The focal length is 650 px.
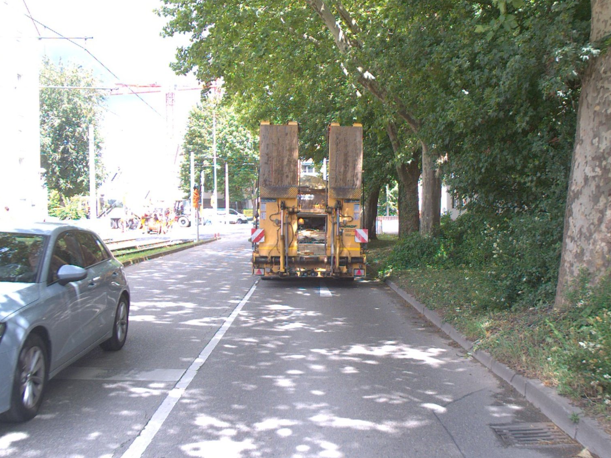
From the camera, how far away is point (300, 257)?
46.5 feet

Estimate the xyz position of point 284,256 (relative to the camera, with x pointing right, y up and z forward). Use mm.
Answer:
(-446, -553, 13867)

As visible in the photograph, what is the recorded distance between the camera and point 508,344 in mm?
6511

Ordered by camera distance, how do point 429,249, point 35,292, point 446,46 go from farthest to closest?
point 429,249 > point 446,46 > point 35,292

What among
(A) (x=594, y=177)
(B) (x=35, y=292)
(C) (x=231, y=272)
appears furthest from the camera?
(C) (x=231, y=272)

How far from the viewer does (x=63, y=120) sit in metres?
74.6

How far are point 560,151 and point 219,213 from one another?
233 feet

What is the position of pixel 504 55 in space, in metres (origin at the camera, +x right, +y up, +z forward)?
(2.34, 1.95, 7.61)

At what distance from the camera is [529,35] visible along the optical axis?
667 centimetres

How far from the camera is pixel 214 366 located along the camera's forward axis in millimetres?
6834

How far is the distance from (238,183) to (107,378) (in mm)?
70958

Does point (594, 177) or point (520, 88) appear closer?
point (594, 177)

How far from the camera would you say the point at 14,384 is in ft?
15.6

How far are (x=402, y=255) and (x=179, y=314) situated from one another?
8.13 m

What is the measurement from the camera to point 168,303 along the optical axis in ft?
37.8

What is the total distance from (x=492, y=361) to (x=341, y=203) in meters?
7.58

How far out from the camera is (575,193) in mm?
6960

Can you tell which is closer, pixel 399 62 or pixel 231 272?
pixel 399 62

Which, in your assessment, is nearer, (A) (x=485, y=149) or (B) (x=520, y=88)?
(B) (x=520, y=88)

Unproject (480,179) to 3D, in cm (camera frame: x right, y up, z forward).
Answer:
(276, 74, 1020)

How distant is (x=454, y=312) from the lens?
30.8 ft

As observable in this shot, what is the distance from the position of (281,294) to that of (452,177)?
4624mm

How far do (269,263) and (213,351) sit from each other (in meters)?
6.66
